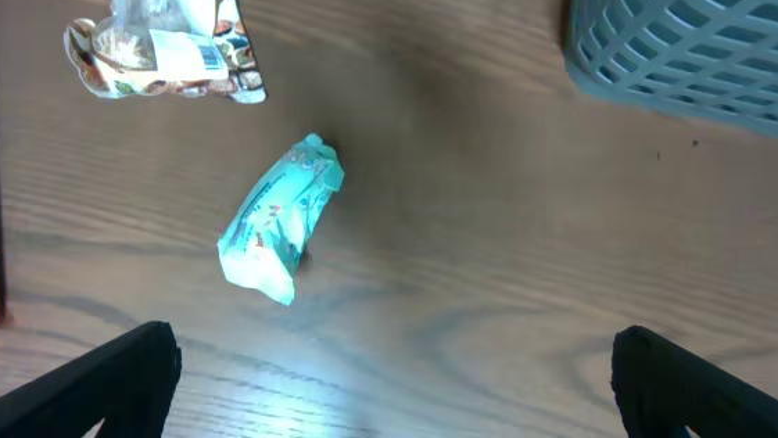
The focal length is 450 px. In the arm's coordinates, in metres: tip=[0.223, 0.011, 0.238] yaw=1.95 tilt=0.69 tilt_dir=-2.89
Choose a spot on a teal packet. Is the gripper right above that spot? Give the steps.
Teal packet: pixel (269, 230)
Spot straight below the gripper: (356, 307)
Error right in the picture: about -0.059 m
Error up in the picture: about 0.049 m
Picture right, in the arm's axes = (cos(yaw), sin(yaw)) = (cos(1.95), sin(1.95)) = (-0.370, 0.929)
Picture up, in the arm's axes = (-sin(yaw), cos(yaw)) = (-0.929, -0.370)
Move = error right * picture right + error up * picture up = -0.059 * (-0.370, 0.929) + 0.049 * (-0.929, -0.370) = (-0.024, -0.073) m
Goal = tip + move = (0.223, 0.011) + (-0.024, -0.073) = (0.199, -0.062) m
Length of the move = sqrt((-0.024)^2 + (-0.073)^2) = 0.077 m
Lined up (within 0.02 m)? 0.077 >= 0.02, so no
